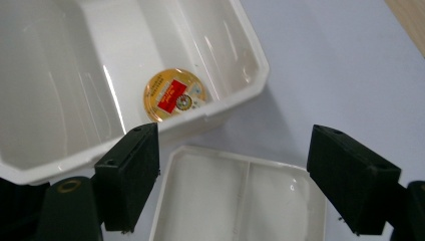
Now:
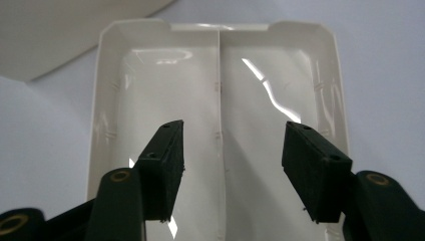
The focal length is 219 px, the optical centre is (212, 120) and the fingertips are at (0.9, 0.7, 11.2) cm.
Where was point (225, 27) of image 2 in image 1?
[253, 159]
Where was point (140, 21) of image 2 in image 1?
[199, 148]
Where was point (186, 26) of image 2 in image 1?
[228, 155]
